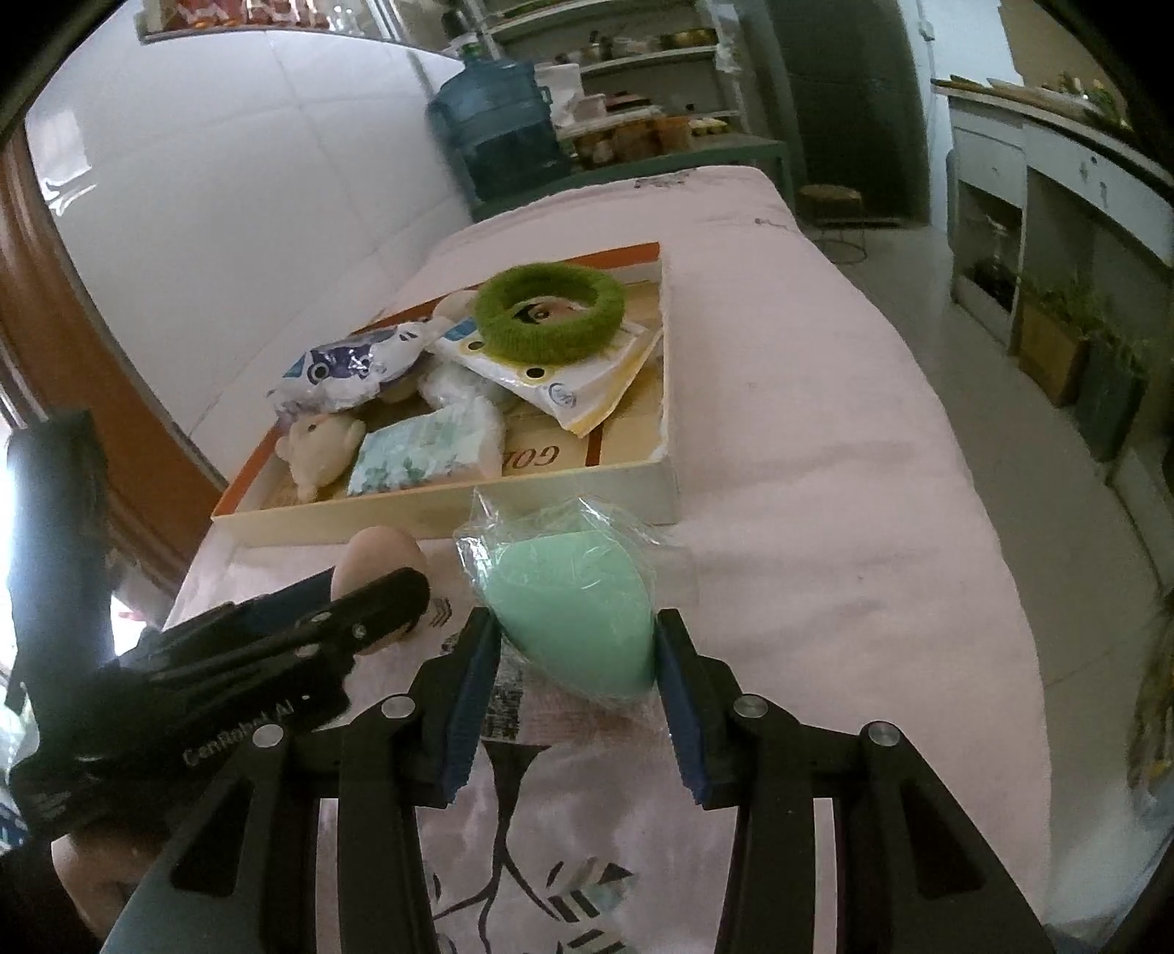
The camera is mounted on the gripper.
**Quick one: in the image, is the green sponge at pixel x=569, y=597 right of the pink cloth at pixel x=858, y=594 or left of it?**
Left.

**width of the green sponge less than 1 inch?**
No.

